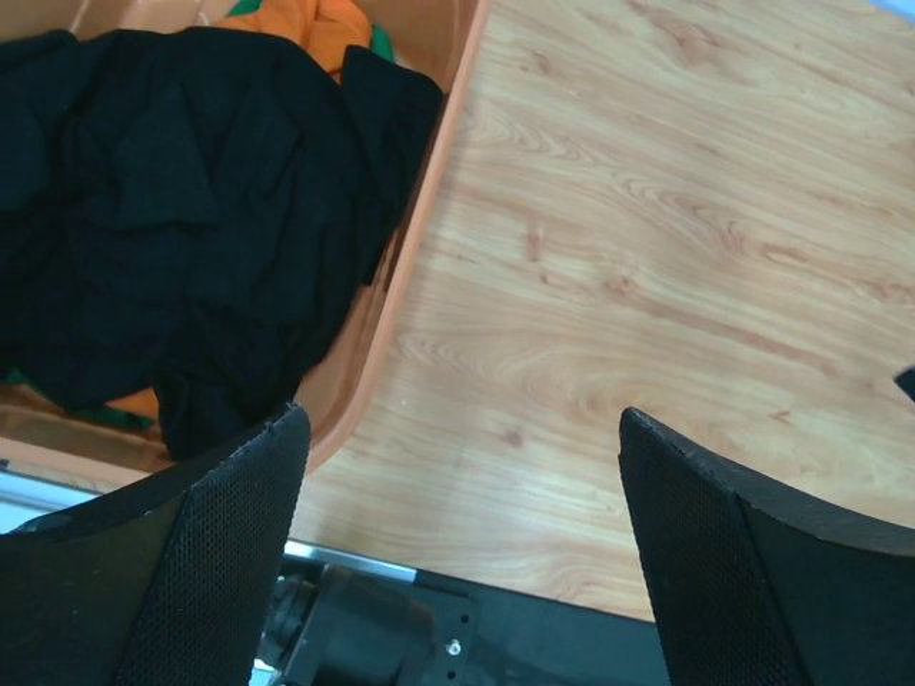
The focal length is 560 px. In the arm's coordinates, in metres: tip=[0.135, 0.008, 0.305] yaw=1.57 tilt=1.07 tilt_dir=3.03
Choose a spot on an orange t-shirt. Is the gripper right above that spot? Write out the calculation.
Orange t-shirt: at (308, 22)
Spot straight below the gripper: (389, 444)
Gap right in the image ≈ -0.074 m
Gap up in the image ≈ 0.305 m
Image right, in the arm's axes = (cos(yaw), sin(yaw)) = (cos(1.57), sin(1.57)) = (0.001, 1.000)
Image up, in the arm's axes = (-sin(yaw), cos(yaw)) = (-1.000, 0.001)
Move = gap right * image right + gap up * image up = -0.074 * (0.001, 1.000) + 0.305 * (-1.000, 0.001) = (-0.305, -0.074) m
Target = tip + move = (0.135, 0.008) + (-0.305, -0.074) = (-0.170, -0.066) m
Distance to move = sqrt((-0.305)^2 + (-0.074)^2) = 0.314 m
Lined up (within 0.02 m)? 0.314 >= 0.02, so no
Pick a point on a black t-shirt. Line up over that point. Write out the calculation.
Black t-shirt: at (172, 215)
Spot straight below the gripper: (389, 444)
Gap right in the image ≈ -0.136 m
Gap up in the image ≈ 0.126 m
Image right, in the arm's axes = (cos(yaw), sin(yaw)) = (cos(1.57), sin(1.57)) = (0.001, 1.000)
Image up, in the arm's axes = (-sin(yaw), cos(yaw)) = (-1.000, 0.001)
Move = gap right * image right + gap up * image up = -0.136 * (0.001, 1.000) + 0.126 * (-1.000, 0.001) = (-0.126, -0.136) m
Target = tip + move = (0.135, 0.008) + (-0.126, -0.136) = (0.009, -0.128) m
Distance to move = sqrt((-0.126)^2 + (-0.136)^2) = 0.185 m
Lined up before moving (within 0.02 m)? 0.185 >= 0.02, so no
